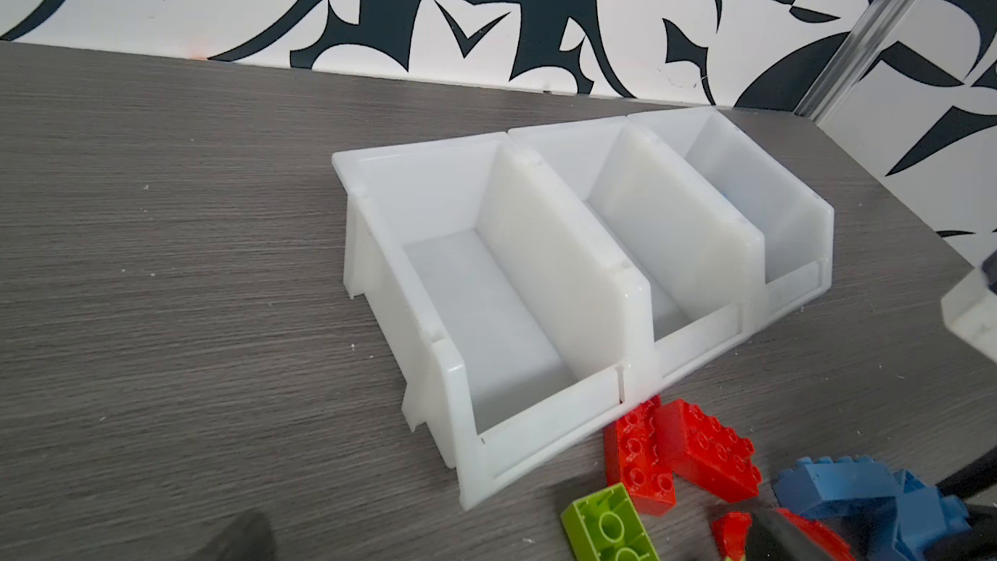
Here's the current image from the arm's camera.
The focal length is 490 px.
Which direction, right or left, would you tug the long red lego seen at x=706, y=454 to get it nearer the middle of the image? left
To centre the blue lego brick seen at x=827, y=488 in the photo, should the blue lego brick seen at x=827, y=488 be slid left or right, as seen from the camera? left
